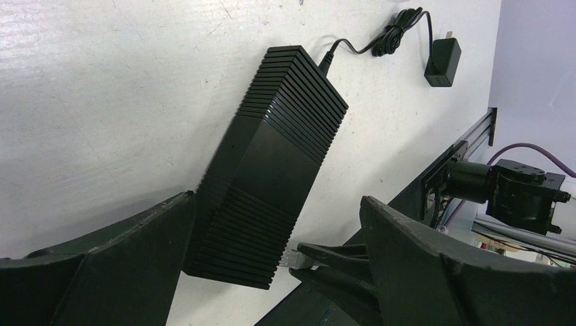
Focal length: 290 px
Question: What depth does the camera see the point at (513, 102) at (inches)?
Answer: About 24.9 in.

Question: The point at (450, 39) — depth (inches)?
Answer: About 13.8 in.

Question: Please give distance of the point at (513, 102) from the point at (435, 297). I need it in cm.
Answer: About 74.5 cm.

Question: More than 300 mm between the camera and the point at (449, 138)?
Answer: Yes.

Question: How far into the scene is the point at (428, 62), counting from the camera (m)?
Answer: About 0.361 m.

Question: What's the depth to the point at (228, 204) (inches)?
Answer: About 6.1 in.

